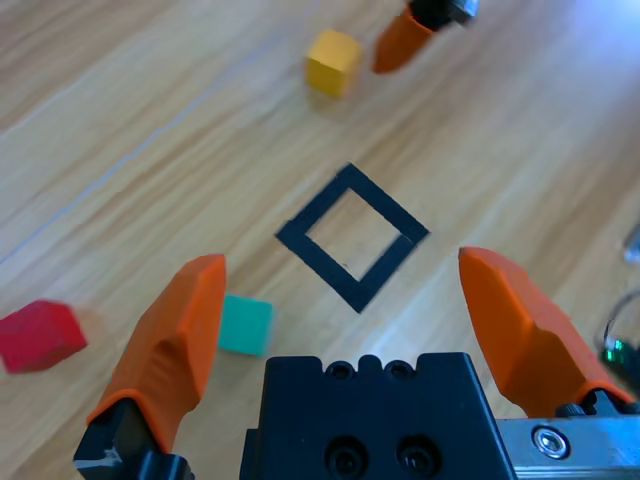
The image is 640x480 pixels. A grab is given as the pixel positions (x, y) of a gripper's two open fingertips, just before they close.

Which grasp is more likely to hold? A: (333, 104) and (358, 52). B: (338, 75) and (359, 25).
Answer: A

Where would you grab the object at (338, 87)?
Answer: [[306, 58], [361, 85]]

